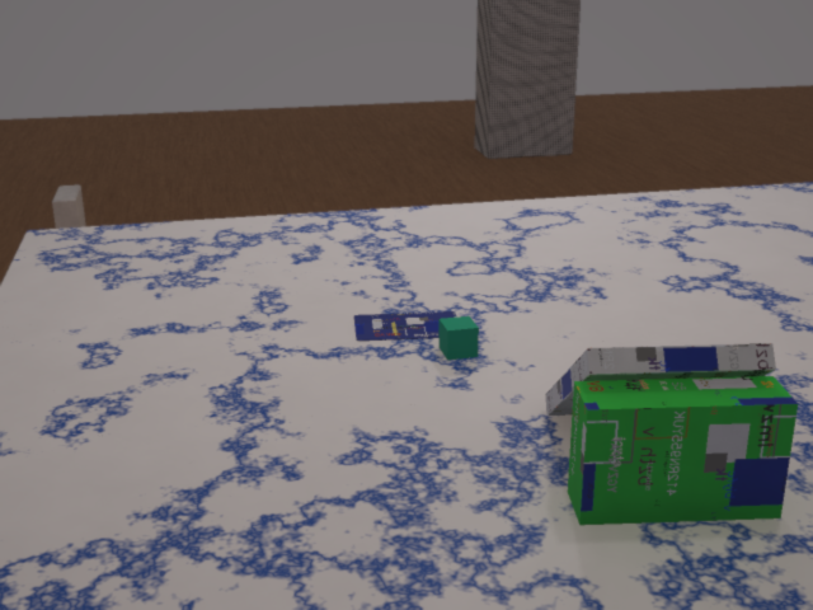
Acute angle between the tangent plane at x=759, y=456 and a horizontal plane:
90 degrees
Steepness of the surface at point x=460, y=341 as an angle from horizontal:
90 degrees
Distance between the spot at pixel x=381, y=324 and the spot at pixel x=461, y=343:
9.2 centimetres
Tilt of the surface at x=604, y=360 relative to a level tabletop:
53 degrees
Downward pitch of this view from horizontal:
21 degrees
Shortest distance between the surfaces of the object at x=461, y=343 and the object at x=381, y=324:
1.6 centimetres
